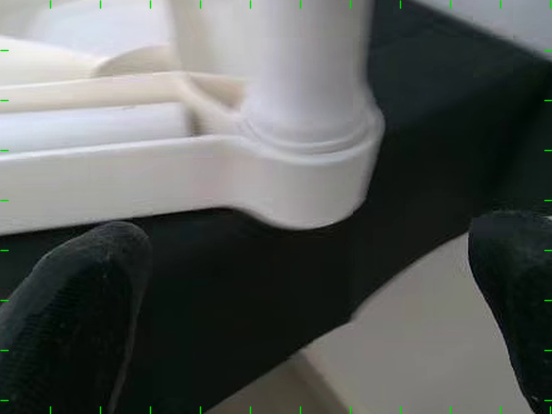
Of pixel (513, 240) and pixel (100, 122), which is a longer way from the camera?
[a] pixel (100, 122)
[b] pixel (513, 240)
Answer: [a] pixel (100, 122)
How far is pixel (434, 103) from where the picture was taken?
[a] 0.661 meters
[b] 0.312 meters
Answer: [b] 0.312 meters
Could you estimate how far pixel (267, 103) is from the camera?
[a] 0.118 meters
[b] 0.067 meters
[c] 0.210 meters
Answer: [c] 0.210 meters
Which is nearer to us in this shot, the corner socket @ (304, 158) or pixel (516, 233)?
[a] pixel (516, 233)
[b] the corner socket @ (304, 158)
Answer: [a] pixel (516, 233)
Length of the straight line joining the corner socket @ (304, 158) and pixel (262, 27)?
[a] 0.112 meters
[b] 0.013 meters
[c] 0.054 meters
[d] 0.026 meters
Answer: [c] 0.054 meters
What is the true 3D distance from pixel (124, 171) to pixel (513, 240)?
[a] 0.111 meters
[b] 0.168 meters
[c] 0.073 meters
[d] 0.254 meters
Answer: [b] 0.168 meters
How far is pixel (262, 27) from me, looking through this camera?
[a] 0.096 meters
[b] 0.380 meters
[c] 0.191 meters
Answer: [c] 0.191 meters
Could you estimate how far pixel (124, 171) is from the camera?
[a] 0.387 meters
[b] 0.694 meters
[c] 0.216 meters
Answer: [c] 0.216 meters
